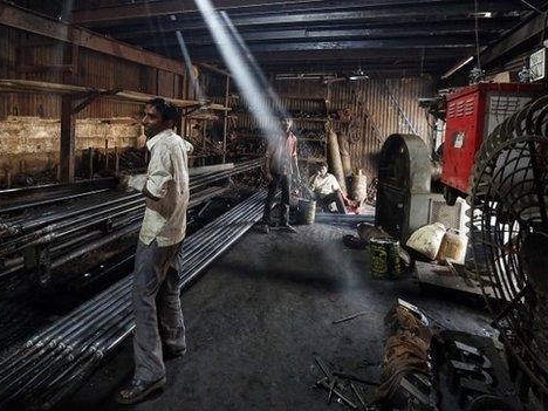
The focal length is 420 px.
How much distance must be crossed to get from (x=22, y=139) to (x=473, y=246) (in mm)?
7047

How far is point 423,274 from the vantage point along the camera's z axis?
18.5ft

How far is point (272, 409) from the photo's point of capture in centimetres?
300

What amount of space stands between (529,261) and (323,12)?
587 centimetres

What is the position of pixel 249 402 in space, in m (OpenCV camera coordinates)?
(-0.18, 1.44, 3.05)

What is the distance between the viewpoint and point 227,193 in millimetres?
11541

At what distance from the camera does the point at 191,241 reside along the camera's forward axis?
252 inches

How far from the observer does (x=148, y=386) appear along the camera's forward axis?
2.98 metres

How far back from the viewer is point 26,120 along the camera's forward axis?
676 centimetres

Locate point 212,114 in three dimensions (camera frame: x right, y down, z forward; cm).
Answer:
(-184, -271, 1223)

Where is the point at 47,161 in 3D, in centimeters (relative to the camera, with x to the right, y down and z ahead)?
(-423, -83, 744)

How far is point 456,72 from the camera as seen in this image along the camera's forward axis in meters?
11.6

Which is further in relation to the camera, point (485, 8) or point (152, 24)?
point (152, 24)

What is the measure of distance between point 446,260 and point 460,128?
2.26 metres

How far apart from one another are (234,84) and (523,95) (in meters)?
12.1

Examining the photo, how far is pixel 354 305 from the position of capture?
5.01 metres

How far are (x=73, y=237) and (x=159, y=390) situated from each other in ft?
8.58

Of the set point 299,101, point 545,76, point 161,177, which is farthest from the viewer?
point 299,101

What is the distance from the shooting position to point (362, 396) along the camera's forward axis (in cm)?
320

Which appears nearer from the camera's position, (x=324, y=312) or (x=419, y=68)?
(x=324, y=312)

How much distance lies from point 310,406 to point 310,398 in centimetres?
9

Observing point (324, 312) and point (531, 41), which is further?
point (531, 41)

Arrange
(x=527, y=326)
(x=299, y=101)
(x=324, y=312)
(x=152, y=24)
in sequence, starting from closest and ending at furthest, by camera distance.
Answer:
(x=527, y=326)
(x=324, y=312)
(x=152, y=24)
(x=299, y=101)
